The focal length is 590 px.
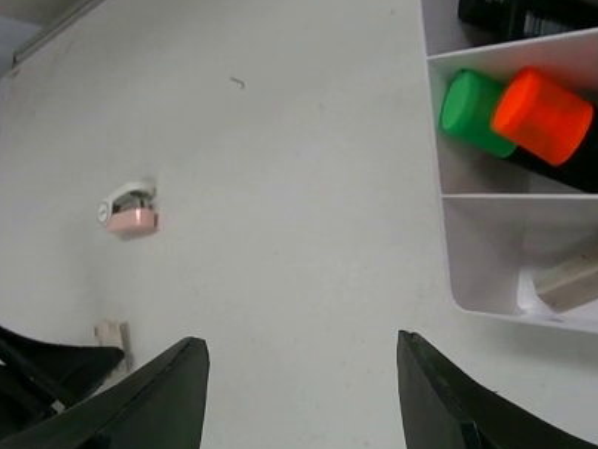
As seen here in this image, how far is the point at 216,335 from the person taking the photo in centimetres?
46.2

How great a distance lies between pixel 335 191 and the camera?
401 millimetres

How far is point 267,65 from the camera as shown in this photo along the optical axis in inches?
18.38

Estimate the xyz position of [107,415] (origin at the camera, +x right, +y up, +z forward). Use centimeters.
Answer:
(-3.0, -3.0, 9.1)

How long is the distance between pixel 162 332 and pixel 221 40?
0.26 metres

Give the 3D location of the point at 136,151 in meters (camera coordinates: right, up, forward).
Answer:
(-0.156, 0.069, 0.578)

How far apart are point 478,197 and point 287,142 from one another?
0.753ft

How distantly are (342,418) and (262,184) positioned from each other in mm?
184

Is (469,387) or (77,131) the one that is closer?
(469,387)

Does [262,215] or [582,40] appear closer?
[582,40]

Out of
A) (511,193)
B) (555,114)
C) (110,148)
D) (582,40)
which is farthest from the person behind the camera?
(110,148)

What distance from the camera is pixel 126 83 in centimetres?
60.9

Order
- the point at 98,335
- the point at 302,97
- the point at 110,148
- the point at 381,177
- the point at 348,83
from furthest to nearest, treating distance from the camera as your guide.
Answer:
the point at 110,148
the point at 98,335
the point at 302,97
the point at 348,83
the point at 381,177

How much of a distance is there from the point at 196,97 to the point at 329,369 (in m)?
0.27

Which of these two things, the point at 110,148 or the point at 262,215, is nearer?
the point at 262,215

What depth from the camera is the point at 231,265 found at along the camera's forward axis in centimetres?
46.1

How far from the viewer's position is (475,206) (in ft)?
0.80

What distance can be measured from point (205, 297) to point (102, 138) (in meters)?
0.25

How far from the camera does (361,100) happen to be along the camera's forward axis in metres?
0.40

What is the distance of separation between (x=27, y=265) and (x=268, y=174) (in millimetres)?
412

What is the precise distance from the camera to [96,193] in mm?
620

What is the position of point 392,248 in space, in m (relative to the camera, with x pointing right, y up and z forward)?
(0.059, -0.015, 0.363)

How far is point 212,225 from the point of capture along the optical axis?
1.587ft
